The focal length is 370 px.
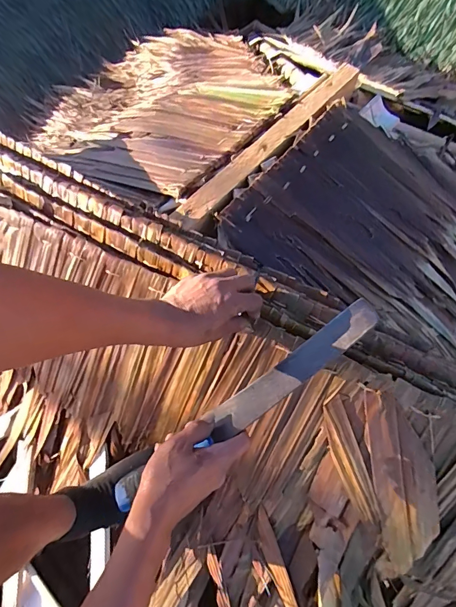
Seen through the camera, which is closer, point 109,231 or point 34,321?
point 34,321

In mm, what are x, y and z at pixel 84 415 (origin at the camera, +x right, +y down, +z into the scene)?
(-224, 176, 587)

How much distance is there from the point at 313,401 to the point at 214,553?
11.16 inches

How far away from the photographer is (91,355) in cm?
55.2

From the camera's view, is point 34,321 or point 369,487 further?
point 369,487

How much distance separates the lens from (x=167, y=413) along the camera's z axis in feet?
1.802

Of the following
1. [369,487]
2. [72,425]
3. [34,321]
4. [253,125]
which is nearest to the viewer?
[34,321]

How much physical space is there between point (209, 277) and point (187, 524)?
395mm

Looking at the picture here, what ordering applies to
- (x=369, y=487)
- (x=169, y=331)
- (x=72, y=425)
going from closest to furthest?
1. (x=169, y=331)
2. (x=369, y=487)
3. (x=72, y=425)

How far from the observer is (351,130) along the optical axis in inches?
28.07

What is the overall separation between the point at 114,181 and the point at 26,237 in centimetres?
22.9

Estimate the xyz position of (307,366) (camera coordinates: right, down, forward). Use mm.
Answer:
(93, 74, 437)

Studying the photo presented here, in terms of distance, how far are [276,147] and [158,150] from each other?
0.232 meters

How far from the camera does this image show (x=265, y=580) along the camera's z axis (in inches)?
21.98

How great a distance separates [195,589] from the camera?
56.9 cm

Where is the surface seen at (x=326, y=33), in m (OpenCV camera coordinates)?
(0.617, -1.697, 2.345)

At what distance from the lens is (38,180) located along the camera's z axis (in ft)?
1.885

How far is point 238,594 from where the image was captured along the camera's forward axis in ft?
1.828

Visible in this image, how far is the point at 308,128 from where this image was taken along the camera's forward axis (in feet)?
2.254

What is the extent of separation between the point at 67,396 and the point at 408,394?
496mm

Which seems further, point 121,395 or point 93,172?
point 93,172

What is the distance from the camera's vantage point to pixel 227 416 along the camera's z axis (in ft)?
1.419

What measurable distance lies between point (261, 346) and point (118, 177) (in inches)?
17.60
